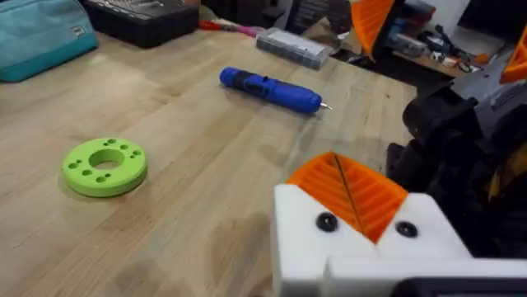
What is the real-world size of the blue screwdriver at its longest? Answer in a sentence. I'd say 23.5 centimeters.
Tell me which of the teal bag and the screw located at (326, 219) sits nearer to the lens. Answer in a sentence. The nearer one is the screw.
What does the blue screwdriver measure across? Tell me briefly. Just about 4.2 centimeters.
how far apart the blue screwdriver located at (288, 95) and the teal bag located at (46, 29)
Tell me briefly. Approximately 43.0 centimeters.
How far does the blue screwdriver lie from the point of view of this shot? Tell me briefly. Looks like 56.5 centimeters.
